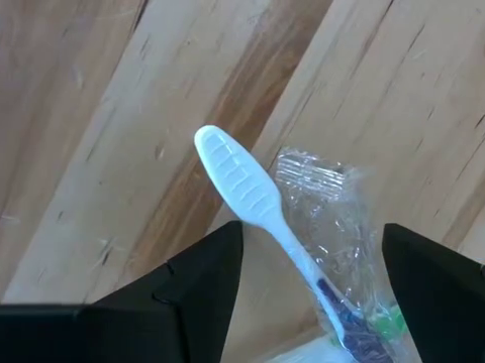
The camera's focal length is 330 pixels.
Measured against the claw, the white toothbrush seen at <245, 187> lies left.
